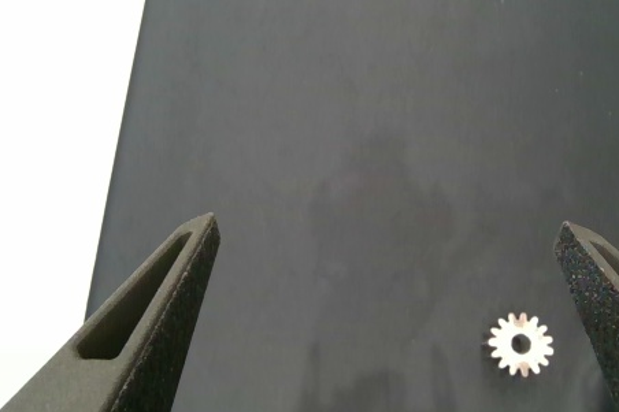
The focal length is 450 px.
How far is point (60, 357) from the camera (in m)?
0.075
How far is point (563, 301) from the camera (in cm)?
39.5
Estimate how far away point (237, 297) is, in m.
0.415
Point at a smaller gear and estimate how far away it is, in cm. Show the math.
Location: (519, 341)
Opposite edges: (499, 322), (542, 366)
Span in pixels = sqrt((542 - 499)^2 + (366 - 322)^2) = 62 px
Real span: about 5.1 cm
Distance = focal length * real span / span in pixels = 450 * 5.1 / 62 = 37.0 cm
